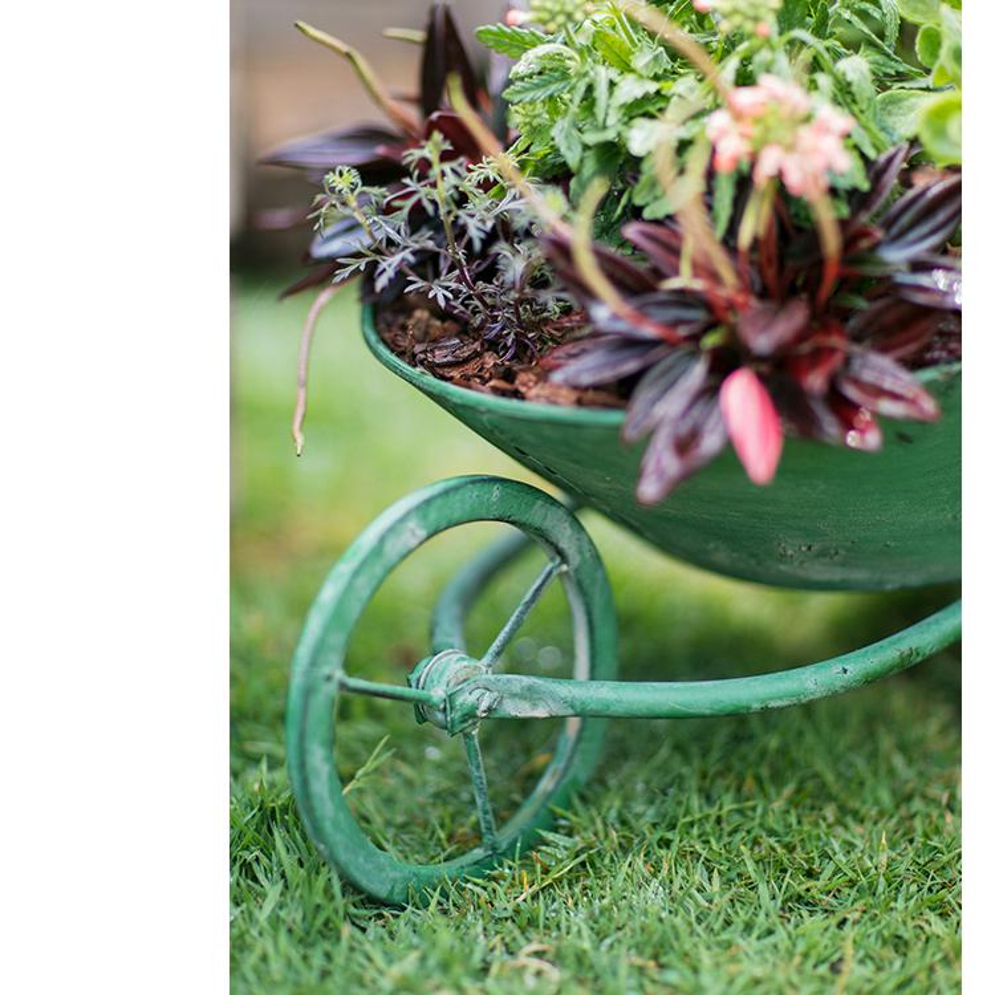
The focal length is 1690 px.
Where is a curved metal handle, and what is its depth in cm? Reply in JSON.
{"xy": [698, 693], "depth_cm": 75.6}
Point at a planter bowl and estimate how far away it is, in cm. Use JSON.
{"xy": [734, 512], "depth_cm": 75.7}
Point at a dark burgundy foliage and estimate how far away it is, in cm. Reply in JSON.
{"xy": [775, 325], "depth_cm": 65.3}
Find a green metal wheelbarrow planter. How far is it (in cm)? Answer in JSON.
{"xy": [690, 524], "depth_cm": 78.5}
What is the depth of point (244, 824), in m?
0.788
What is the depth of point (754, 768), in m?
0.905
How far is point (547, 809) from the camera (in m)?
0.841
